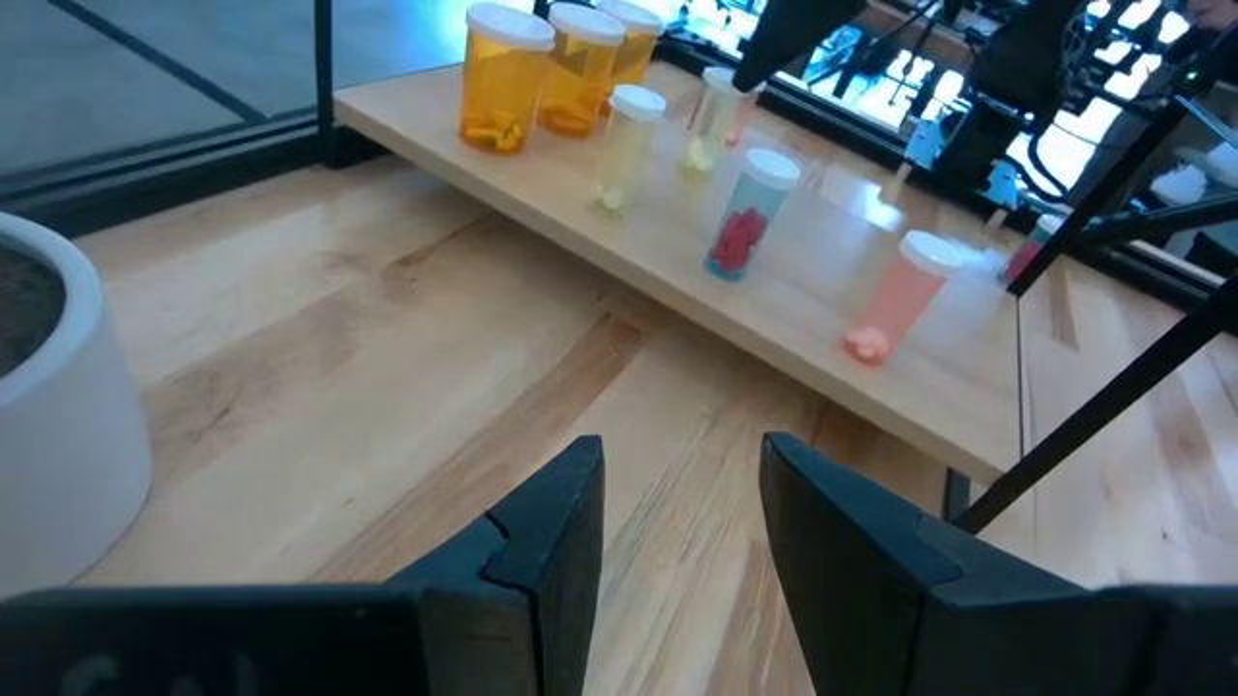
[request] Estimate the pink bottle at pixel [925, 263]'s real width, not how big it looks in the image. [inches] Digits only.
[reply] 0.9
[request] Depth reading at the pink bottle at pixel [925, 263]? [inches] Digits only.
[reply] 10.3
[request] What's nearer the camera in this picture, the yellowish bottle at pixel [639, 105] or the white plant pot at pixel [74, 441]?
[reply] white plant pot
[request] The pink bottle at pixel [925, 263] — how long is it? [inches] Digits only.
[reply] 2.5
